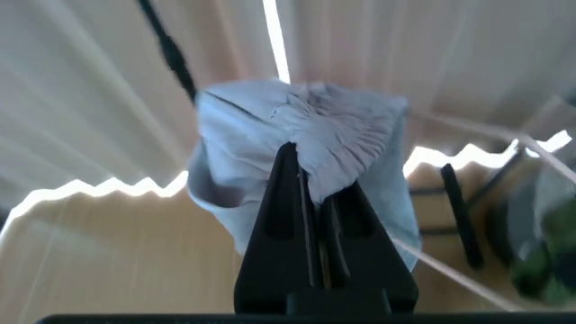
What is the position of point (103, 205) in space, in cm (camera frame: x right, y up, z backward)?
(-80.6, -19.8, -128.8)

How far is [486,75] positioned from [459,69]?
0.075 meters

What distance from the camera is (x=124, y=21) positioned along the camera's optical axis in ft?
1.931

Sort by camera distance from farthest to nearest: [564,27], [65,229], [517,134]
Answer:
[65,229]
[517,134]
[564,27]

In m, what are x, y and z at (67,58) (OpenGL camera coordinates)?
(-0.484, 0.230, -0.643)

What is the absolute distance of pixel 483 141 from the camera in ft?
3.093

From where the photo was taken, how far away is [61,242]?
48.70 inches

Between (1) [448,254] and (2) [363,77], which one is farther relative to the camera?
(1) [448,254]

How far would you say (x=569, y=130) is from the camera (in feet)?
2.659

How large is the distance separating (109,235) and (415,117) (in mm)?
1267

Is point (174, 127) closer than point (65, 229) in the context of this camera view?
Yes

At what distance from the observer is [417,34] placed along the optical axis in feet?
1.991

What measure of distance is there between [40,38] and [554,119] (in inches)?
50.96

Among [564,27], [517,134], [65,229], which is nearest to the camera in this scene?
[564,27]

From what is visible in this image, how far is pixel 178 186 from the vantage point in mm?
1283

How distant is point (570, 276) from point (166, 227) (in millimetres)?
1235

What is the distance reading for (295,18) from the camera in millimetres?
579

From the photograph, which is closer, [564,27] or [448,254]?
[564,27]

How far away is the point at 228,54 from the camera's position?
2.278ft

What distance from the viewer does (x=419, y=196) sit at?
3.703 ft

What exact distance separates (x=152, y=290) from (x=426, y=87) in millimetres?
1167

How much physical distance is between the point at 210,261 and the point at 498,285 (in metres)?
1.011

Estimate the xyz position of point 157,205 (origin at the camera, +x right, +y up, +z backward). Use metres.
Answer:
(-0.546, -0.191, -1.248)
